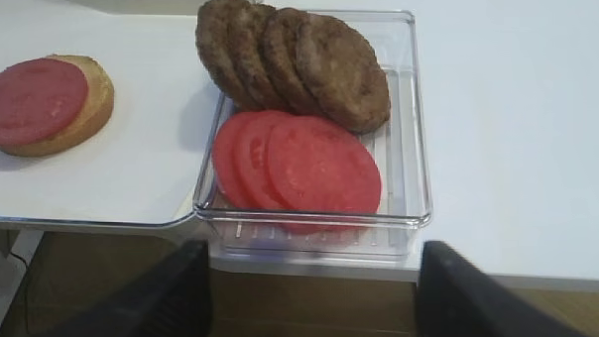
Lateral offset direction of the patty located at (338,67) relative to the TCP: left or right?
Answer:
right
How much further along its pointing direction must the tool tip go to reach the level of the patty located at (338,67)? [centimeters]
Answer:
23.8
